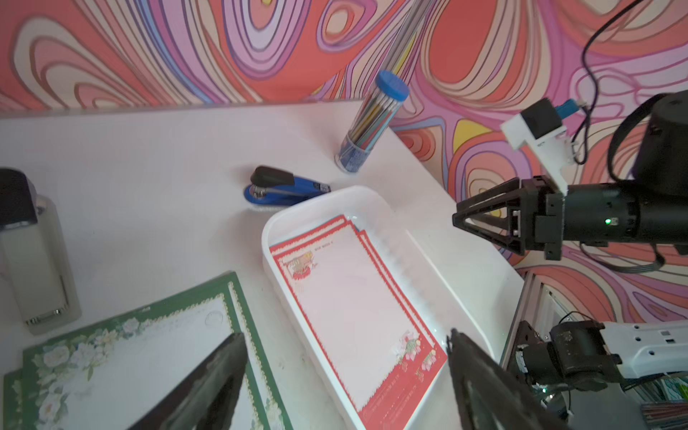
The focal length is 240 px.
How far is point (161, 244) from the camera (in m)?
0.312
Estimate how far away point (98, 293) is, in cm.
25.9
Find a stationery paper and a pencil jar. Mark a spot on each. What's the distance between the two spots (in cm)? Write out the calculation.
Stationery paper: at (371, 332), depth: about 37.0 cm
Pencil jar: at (383, 102), depth: about 44.4 cm
Gap across the image: about 36.5 cm
Depth gap = 44.4 - 37.0 = 7.4 cm
Total distance = sqrt(gap across the image^2 + depth gap^2) = sqrt(36.5^2 + 7.4^2) = 37.2 cm
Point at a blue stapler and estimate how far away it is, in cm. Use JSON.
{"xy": [276, 189], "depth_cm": 40.2}
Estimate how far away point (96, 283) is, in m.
0.263
